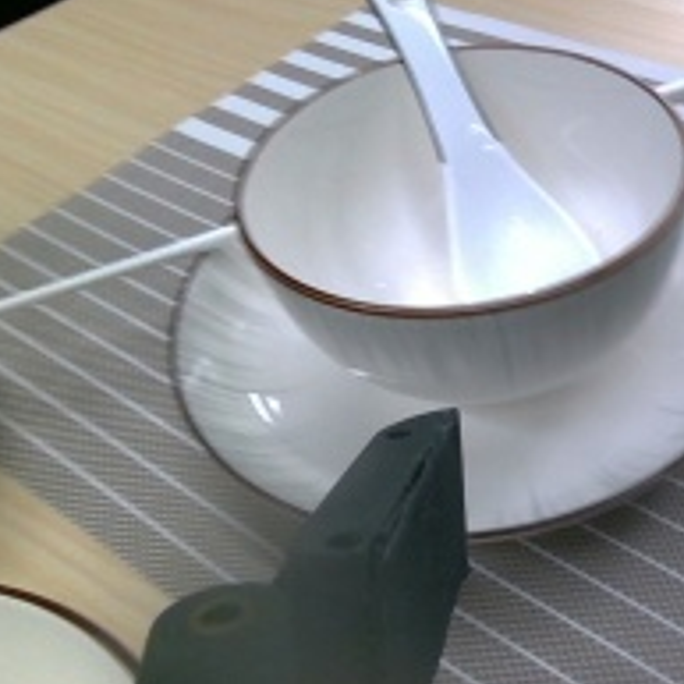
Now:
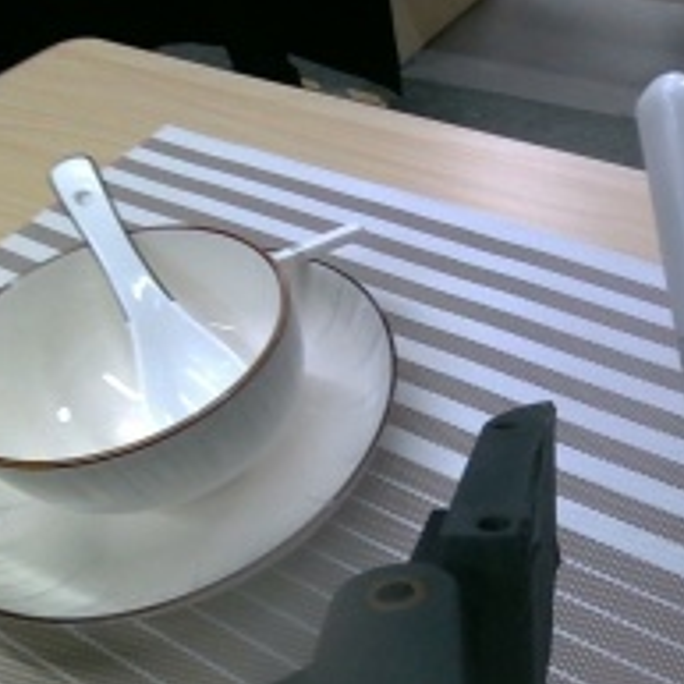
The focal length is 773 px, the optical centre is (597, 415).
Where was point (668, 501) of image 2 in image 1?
out of view
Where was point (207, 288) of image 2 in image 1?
[540, 131]
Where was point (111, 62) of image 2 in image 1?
out of view
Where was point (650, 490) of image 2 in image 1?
out of view
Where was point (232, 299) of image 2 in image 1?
[573, 146]
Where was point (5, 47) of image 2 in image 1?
out of view
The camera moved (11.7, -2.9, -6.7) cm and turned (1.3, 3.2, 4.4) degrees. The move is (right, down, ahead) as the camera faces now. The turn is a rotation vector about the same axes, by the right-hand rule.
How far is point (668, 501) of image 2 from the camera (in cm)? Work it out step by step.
Match in image 1: out of view, so can't triangulate
Estimated depth ≈ 29.9 cm
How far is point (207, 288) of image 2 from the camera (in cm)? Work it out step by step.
Match in image 1: (540, 131)
Lens distortion: small
With the camera's turn undone = (540, 131) rotated by (-1.3, -3.2, -4.4) degrees = (476, 156)
Shift in x = 476 − 207 = 269 px
Pixels from centre = 476 − 597 = -121 px
Depth = (focal length × move right − pixels from centre × move ahead) ÷ shift = (773 × 11.7 − (-121) × (-6.7)) ÷ 269 = (9044.1 − 810.7) ÷ 269 = 8233.4 ÷ 269 = 30.6 cm
